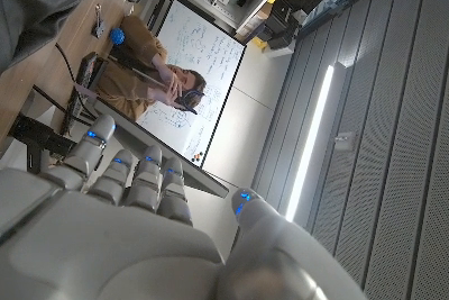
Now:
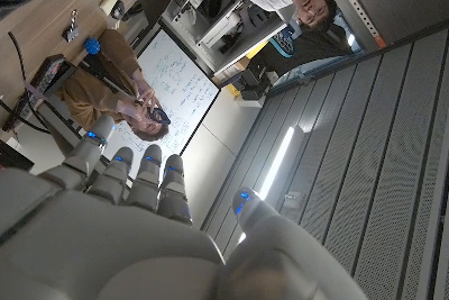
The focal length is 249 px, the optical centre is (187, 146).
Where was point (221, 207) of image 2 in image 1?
[267, 165]
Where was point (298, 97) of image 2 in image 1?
[332, 30]
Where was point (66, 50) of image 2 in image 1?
[97, 46]
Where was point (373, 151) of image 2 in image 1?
[432, 68]
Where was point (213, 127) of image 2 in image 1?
[245, 86]
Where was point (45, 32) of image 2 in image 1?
[78, 34]
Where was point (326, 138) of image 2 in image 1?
[372, 68]
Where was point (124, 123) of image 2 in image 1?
[158, 104]
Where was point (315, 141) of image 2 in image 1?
[361, 73]
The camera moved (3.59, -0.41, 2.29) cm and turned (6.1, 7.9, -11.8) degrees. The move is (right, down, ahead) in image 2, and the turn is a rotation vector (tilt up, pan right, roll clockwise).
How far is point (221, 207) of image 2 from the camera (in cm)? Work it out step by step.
Same point in image 1: (267, 165)
Lens distortion: small, but non-square pixels can throw off triangulation
Estimated depth ≈ 244.0 cm
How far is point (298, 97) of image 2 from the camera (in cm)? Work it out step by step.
Same point in image 1: (332, 30)
Lens distortion: small, but non-square pixels can throw off triangulation
Estimated depth ≈ 255.5 cm
